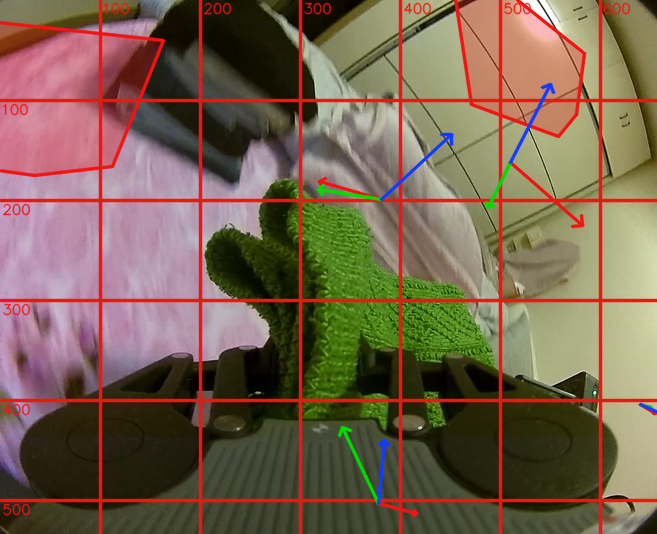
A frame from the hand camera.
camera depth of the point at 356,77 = 1.84 meters.
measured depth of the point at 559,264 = 1.60 meters.
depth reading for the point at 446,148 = 1.98 meters.
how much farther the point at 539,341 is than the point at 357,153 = 0.74 meters.
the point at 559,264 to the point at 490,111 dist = 1.16 meters.
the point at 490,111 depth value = 1.70 meters.
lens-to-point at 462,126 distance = 1.84 meters.
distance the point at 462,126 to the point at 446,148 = 0.21 meters.
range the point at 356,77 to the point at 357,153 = 1.56 meters.
